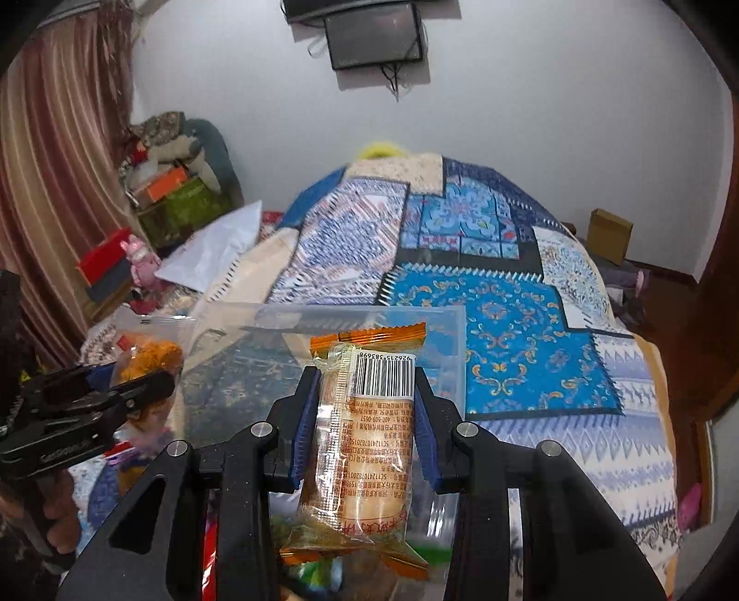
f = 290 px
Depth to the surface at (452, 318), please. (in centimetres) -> about 20.2 centimeters
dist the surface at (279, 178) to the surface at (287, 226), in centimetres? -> about 117.9 centimeters
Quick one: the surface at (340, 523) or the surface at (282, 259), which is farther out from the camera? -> the surface at (282, 259)
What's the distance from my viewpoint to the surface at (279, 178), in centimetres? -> about 145.0 centimeters
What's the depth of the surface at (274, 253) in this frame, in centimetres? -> about 46.7 centimeters
